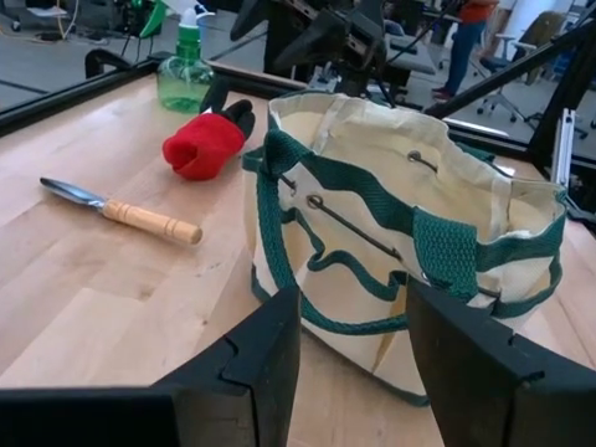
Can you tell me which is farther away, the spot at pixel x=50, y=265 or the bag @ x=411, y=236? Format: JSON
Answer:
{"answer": "spot at pixel x=50, y=265"}
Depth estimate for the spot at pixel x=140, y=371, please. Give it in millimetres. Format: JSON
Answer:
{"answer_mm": 241}
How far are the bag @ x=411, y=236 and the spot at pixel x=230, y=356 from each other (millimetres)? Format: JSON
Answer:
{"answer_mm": 95}
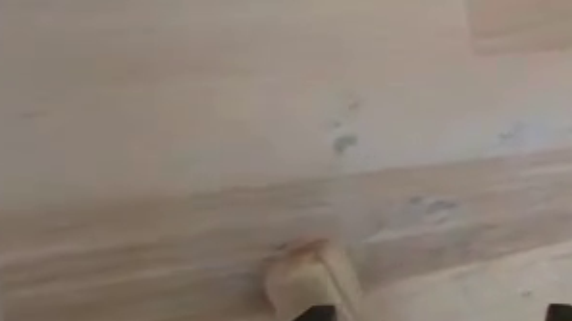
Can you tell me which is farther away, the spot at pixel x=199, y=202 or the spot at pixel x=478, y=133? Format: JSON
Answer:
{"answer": "spot at pixel x=478, y=133"}
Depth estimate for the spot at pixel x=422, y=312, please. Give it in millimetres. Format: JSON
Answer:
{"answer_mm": 132}
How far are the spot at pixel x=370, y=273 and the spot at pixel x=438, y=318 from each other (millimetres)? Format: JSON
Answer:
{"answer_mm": 20}
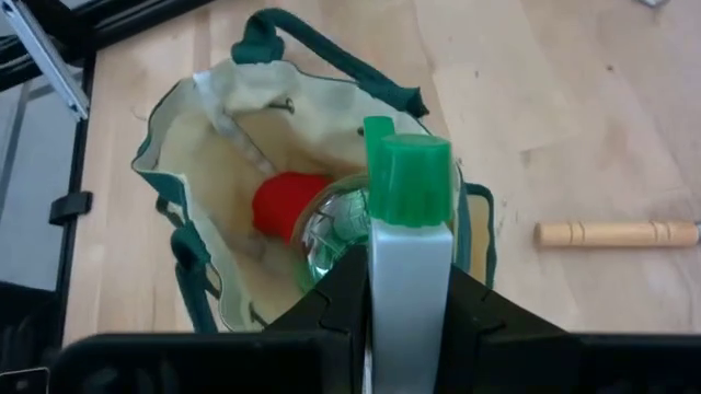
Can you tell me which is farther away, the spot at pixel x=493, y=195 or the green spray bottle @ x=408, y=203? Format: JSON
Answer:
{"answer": "spot at pixel x=493, y=195"}
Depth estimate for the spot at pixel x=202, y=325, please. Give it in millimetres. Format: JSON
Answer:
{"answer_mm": 174}
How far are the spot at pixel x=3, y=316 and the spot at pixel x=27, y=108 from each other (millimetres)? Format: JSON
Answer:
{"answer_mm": 299}
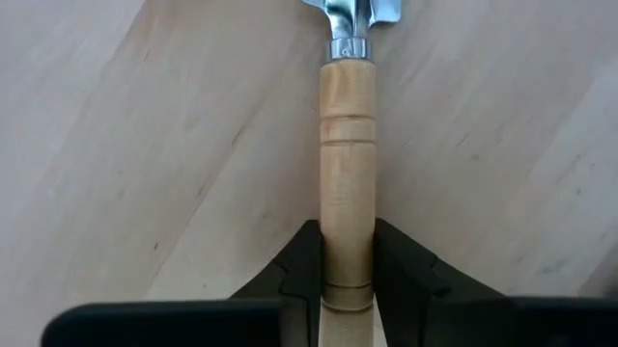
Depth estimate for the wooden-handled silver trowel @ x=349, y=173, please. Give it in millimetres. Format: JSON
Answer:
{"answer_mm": 86}
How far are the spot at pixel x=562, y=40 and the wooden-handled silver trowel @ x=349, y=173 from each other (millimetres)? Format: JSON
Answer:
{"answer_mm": 78}
